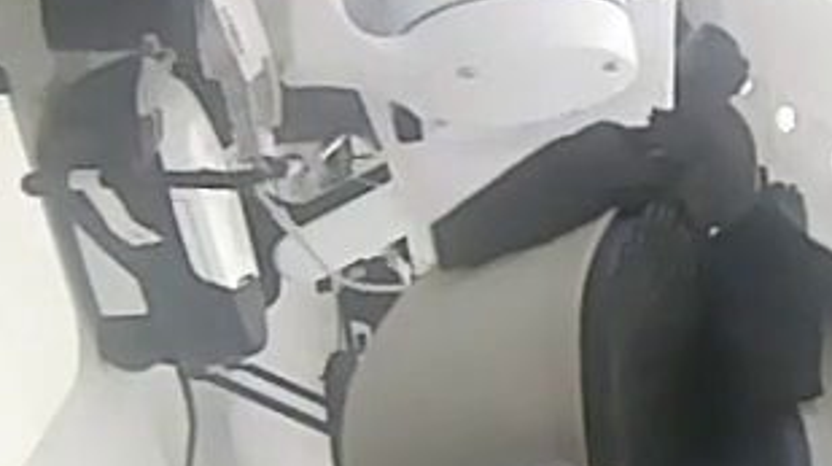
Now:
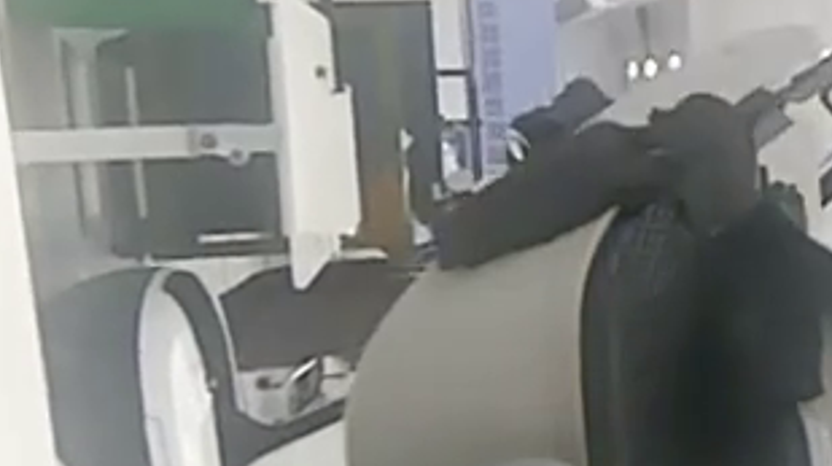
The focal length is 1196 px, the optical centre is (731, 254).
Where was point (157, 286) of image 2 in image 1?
[163, 71]
